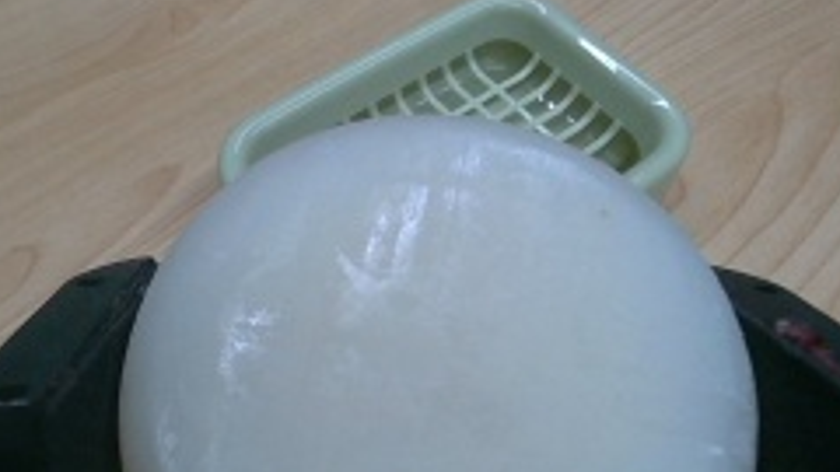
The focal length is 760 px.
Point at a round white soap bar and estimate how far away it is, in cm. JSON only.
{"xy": [439, 410], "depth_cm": 7.0}
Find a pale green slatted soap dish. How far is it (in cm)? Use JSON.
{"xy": [502, 61], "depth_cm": 24.6}
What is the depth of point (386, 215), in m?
0.077
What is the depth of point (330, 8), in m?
0.282
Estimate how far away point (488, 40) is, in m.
0.242
